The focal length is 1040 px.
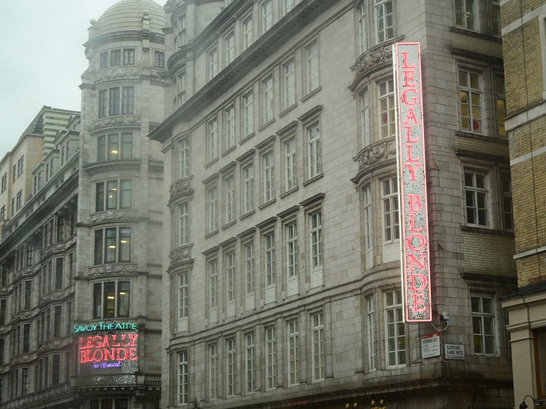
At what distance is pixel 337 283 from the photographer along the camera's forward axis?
4025 cm

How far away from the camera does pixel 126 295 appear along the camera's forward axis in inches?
2722

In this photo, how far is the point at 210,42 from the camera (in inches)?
2195

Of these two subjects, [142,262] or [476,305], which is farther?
[142,262]

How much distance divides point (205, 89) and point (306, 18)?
10157mm

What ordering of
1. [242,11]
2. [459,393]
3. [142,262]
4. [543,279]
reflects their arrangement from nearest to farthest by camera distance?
[543,279]
[459,393]
[242,11]
[142,262]

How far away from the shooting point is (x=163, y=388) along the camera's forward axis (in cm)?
5569

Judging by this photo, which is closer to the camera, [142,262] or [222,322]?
[222,322]

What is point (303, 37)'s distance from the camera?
4555cm

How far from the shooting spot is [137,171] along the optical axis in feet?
232

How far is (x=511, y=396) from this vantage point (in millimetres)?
35433

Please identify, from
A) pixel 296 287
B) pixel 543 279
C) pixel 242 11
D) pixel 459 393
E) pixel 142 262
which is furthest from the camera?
pixel 142 262

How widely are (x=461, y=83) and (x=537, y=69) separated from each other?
26.6 feet

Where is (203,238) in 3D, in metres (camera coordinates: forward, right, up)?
(52.97, -3.54, -1.71)

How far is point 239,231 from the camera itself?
49205 mm

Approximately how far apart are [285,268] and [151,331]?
25.9 m

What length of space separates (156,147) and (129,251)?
7.52 metres

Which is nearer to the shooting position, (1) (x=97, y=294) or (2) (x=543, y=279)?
(2) (x=543, y=279)

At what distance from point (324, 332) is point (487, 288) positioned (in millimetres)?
7528

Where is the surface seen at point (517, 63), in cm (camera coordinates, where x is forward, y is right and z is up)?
(3042, 711, 411)

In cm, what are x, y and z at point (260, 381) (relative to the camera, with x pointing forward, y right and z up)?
(4575, -54, -779)

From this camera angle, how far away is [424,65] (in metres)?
36.7

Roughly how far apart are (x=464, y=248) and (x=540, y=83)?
822 centimetres
